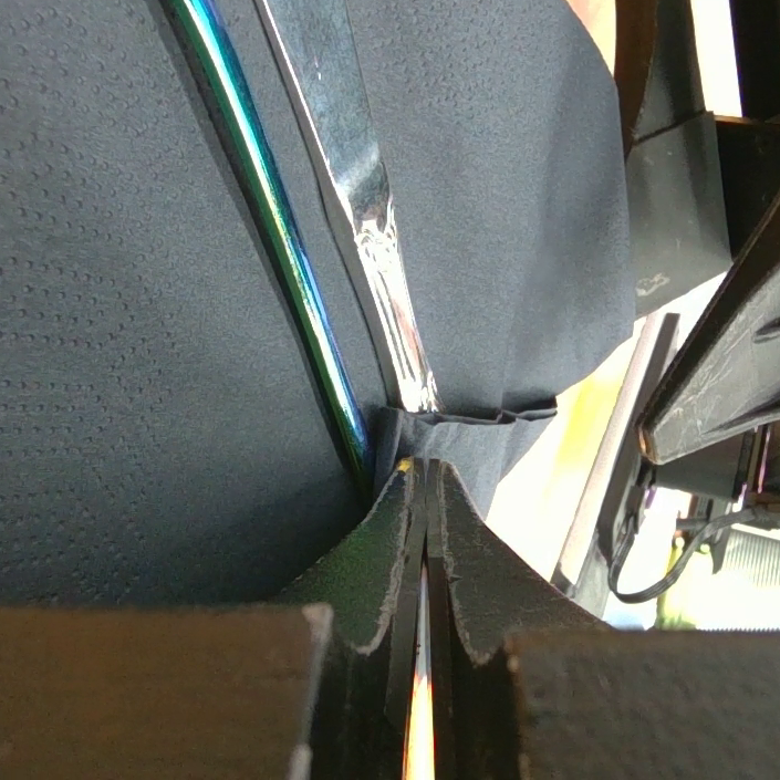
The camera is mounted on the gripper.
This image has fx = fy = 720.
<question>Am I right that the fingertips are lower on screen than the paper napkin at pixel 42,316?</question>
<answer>Yes.</answer>
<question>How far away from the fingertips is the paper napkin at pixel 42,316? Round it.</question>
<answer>It measures 9 cm.</answer>
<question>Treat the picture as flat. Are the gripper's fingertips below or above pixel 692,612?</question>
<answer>In the picture, the gripper's fingertips are above pixel 692,612.</answer>
